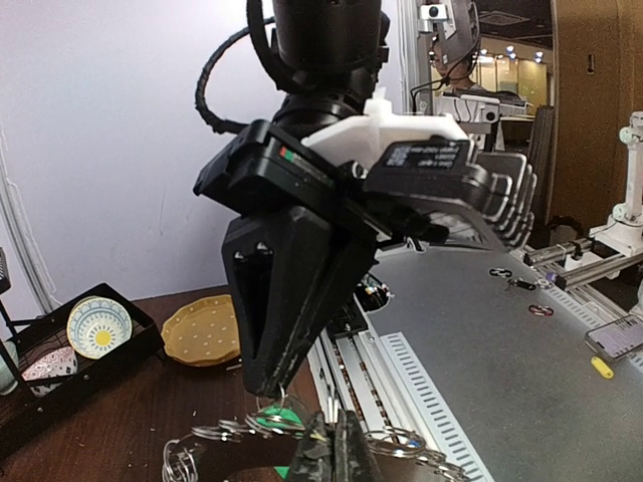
Prompt: distance camera pixel column 537, row 118
Give it in centimetres. Number only.
Response: 254.8

Prompt: Can you tell me which is farther away, pixel column 50, row 302 or pixel column 268, row 184?
Response: pixel column 50, row 302

Prompt: Tell me how far it is between pixel column 302, row 300 and pixel column 268, row 184. Give it in centimetres. Number only.
Response: 4.7

Prompt: How far into the scene is pixel column 308, row 34, counting from the camera? Give it in centimetres. Number only.
Response: 13.6

